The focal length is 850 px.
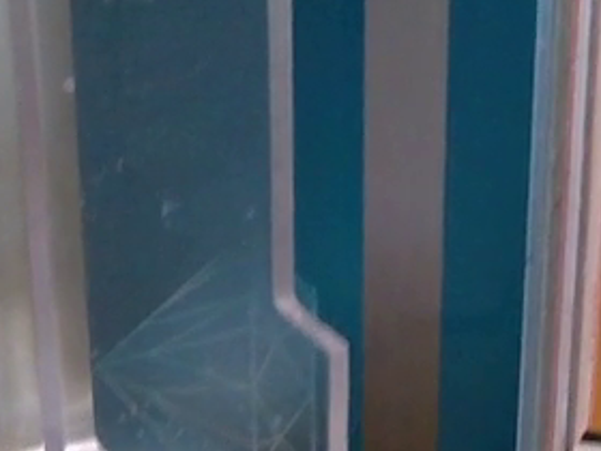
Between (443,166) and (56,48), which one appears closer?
(443,166)

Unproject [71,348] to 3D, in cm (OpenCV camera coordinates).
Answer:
(-3.1, 1.7, 11.4)

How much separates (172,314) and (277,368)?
16mm

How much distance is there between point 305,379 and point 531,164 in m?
0.034

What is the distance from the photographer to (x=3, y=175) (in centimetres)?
10.6

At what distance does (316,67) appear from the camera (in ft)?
0.290

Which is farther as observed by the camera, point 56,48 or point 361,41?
point 56,48

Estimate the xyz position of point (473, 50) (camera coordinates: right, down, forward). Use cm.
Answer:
(1.7, -1.7, 8.3)

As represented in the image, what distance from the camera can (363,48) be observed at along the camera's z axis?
86mm

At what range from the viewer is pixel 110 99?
104 millimetres

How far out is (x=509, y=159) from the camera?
8.3cm

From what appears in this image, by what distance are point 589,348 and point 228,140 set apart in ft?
0.154

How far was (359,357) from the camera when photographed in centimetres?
9.0

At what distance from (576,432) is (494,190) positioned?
0.032m

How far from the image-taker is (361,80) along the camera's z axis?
0.087m

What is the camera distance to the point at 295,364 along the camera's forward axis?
0.309 ft

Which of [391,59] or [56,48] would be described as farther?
[56,48]

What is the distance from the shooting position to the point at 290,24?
8.9 centimetres

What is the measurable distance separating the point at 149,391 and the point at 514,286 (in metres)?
0.048

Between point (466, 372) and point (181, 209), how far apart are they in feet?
0.125

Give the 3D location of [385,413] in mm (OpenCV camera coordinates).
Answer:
(9, 20, 90)
